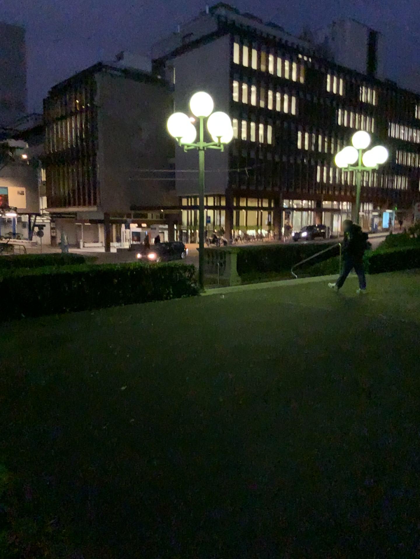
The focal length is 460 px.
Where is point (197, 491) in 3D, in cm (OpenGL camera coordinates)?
(-7, -129, -275)

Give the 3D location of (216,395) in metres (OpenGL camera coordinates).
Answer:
(0.07, -1.12, -4.24)

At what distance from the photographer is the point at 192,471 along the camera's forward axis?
296 centimetres

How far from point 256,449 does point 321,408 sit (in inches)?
38.3

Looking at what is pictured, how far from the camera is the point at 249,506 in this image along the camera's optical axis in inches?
102

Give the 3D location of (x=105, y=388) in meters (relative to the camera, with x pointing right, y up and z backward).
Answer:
(-0.98, -1.09, -4.39)

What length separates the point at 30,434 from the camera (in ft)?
11.4

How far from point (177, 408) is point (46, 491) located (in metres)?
1.40

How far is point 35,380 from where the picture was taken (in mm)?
4609

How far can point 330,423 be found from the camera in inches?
144

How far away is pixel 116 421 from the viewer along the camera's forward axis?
12.1 feet

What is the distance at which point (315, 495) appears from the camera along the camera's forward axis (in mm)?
2701

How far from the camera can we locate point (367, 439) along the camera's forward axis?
134 inches

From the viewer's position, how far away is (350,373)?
4863mm
